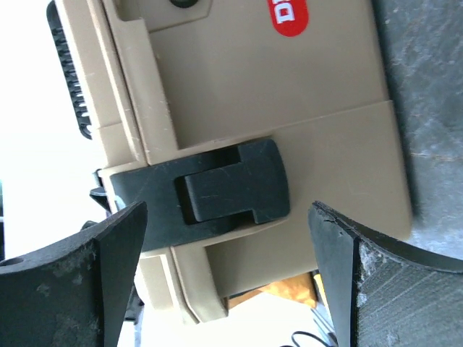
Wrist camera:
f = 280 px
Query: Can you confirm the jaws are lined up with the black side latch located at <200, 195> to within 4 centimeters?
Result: yes
